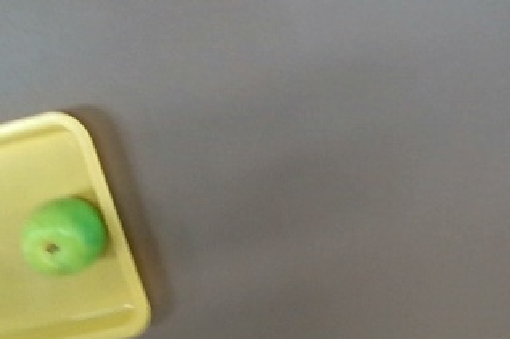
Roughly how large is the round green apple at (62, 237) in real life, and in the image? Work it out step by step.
True span ≈ 8.3 cm
Opposite edges: (25, 256), (102, 217)
Span in the image = √((102 - 25)² + (256 - 217)²) = 86 px
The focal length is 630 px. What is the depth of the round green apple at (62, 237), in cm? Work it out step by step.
Depth = focal length · true span / span in the image = 630 · 8.3 / 86 = 60.8 cm
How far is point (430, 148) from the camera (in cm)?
65.0
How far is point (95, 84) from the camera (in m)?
0.659
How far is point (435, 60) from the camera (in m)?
0.629
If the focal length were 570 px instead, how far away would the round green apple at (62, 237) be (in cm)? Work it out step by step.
Depth = focal length · true span / span in the image = 570 · 8.3 / 86 = 55.0 cm
